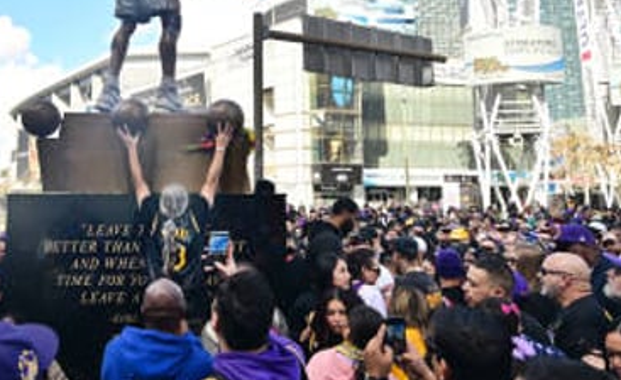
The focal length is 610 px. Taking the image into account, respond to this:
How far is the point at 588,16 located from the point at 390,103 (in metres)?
17.7

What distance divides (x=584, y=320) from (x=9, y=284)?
4.27 metres

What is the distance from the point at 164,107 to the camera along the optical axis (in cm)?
648

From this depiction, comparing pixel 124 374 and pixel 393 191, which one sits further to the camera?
pixel 393 191

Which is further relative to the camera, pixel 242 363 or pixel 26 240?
pixel 26 240

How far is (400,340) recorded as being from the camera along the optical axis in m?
3.44

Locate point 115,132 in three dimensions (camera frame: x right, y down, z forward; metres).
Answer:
(-1.93, -0.56, 5.82)

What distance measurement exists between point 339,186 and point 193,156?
49.3 metres

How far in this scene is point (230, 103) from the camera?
5.96 m

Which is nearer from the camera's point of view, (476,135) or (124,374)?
(124,374)

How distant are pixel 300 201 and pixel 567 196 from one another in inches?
744

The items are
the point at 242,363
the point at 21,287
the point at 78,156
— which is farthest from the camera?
the point at 78,156

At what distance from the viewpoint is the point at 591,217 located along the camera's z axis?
19.2 meters

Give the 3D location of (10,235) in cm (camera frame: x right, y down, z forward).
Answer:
(-248, 40, 480)

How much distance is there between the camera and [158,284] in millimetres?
3218

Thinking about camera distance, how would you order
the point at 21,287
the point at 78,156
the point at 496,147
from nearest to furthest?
the point at 21,287 → the point at 78,156 → the point at 496,147

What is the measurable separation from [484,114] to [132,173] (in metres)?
48.2

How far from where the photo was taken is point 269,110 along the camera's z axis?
54080 millimetres

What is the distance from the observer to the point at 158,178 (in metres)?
6.08

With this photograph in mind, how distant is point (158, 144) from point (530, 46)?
46743mm

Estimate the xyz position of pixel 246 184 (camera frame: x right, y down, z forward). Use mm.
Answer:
(-723, -66, 6639)

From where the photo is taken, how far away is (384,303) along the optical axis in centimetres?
621

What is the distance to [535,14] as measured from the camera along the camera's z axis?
165ft
